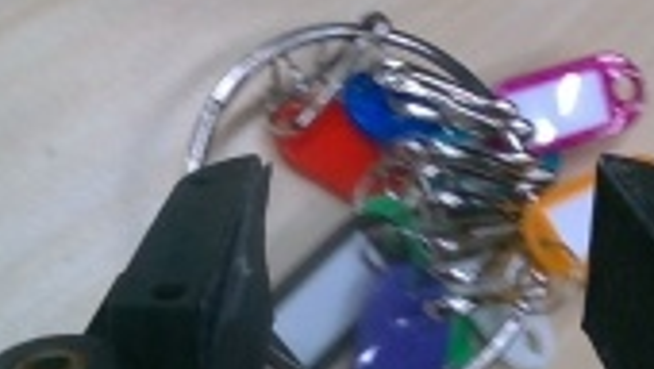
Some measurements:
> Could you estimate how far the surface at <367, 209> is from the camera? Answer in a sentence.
I'd estimate 19.0 cm.
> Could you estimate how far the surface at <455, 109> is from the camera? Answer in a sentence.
I'd estimate 20.3 cm.
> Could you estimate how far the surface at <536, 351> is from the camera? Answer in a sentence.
I'd estimate 19.9 cm.
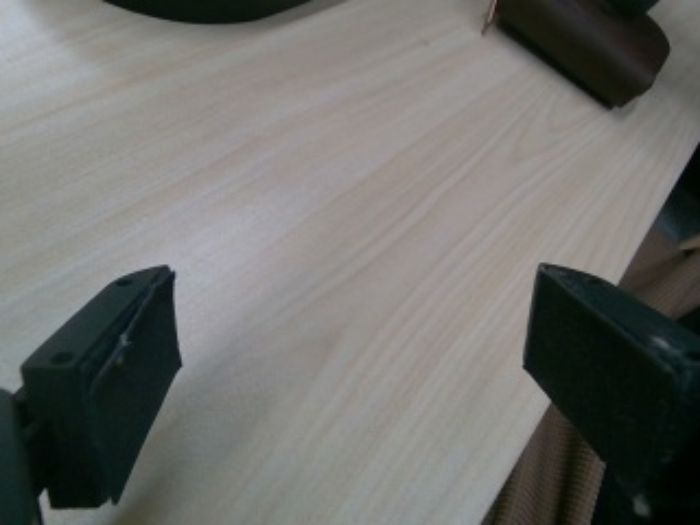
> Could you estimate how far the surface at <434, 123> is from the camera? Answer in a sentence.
I'd estimate 23.0 cm.
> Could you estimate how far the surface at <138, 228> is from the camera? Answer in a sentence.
I'd estimate 14.7 cm.
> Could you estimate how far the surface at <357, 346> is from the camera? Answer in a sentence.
I'd estimate 15.9 cm.
